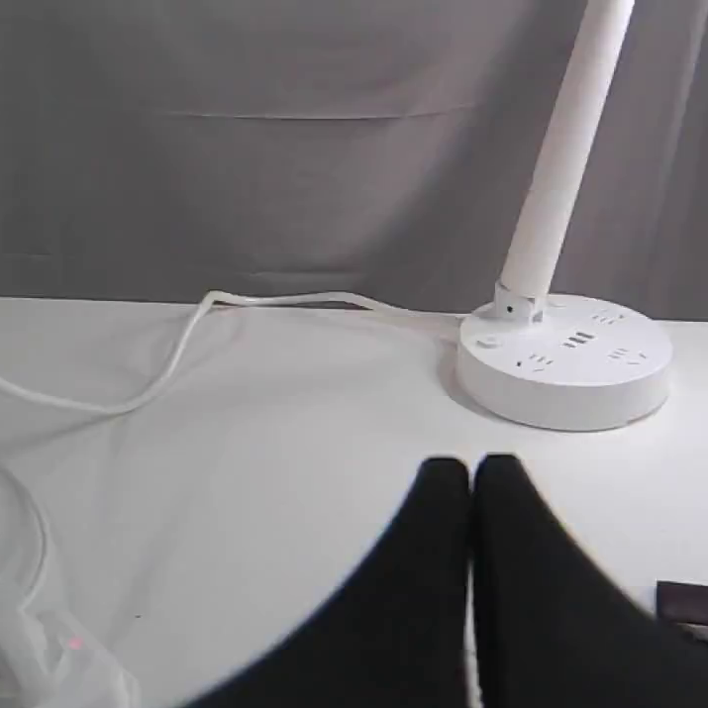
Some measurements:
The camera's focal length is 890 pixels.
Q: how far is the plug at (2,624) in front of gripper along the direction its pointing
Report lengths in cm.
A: Approx. 15.6 cm.
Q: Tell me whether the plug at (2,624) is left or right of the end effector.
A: Looks like left.
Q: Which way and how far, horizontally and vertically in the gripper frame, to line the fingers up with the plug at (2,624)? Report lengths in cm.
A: Shift 16.1 cm to the left and 14.5 cm down.
